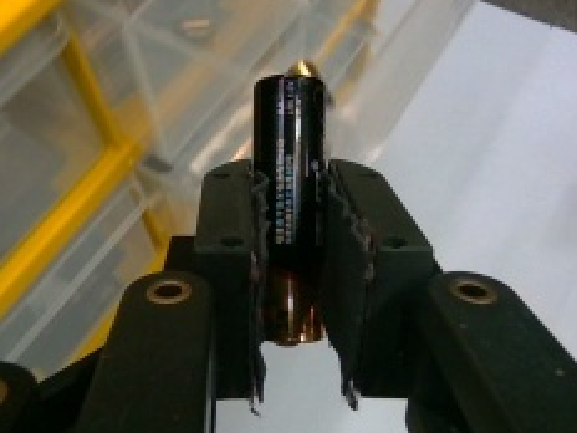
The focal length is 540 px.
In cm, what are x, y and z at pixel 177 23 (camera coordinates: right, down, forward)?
(-3.6, -6.3, 17.2)

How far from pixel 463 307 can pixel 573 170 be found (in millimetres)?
461

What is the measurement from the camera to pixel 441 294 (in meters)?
0.07

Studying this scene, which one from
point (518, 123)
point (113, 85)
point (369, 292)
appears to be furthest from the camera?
point (518, 123)

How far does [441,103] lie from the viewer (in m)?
0.50

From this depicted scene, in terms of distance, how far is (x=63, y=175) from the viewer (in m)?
0.20

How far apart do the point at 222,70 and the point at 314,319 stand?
151 mm

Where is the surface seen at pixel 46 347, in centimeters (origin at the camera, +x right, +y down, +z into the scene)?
(-11.2, 6.0, 24.1)

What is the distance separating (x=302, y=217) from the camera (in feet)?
0.30

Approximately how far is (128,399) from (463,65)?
53.0cm

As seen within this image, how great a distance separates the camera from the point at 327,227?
9.0cm

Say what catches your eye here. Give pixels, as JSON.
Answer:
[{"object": "open clear drawer", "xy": [309, 13]}]

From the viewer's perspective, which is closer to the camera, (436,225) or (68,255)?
(68,255)

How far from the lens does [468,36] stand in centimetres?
54.0

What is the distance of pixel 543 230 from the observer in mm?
448

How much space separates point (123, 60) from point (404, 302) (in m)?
0.13

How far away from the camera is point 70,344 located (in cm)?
26.2

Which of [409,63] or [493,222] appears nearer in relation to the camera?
[409,63]
